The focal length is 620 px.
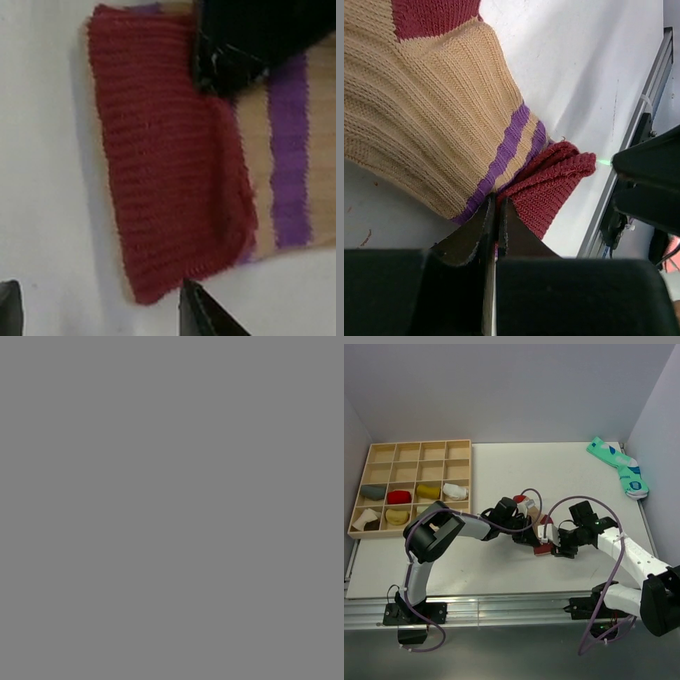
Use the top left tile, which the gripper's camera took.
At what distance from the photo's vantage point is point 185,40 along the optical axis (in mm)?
176

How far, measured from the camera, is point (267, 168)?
0.189 m

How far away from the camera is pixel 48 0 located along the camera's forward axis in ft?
0.605

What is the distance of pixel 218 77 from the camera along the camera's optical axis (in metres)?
0.176

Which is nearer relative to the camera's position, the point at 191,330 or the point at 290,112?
the point at 191,330

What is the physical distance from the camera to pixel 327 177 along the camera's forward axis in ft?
0.632

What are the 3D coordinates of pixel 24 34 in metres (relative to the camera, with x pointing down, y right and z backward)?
(-0.040, -0.043, -0.184)

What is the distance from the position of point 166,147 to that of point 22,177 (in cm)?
4.8

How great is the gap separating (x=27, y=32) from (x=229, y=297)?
4.19 inches

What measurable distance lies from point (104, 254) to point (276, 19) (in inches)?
3.49

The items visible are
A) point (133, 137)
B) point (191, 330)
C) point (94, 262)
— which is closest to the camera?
point (191, 330)

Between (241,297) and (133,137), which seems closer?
(133,137)

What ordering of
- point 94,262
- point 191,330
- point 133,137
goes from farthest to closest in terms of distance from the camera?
point 94,262, point 133,137, point 191,330

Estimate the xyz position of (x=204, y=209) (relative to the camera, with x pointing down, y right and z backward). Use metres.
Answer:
(0.012, 0.010, -0.181)

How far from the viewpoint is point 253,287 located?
0.208 m

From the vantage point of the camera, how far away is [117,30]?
0.555 ft

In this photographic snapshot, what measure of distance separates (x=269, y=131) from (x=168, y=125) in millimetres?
33

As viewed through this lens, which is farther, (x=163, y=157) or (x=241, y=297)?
(x=241, y=297)

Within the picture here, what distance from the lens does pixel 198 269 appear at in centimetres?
17.8

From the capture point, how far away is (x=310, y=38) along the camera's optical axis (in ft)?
0.529

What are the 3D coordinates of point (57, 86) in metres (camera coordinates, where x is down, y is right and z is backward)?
(-0.025, -0.034, -0.188)
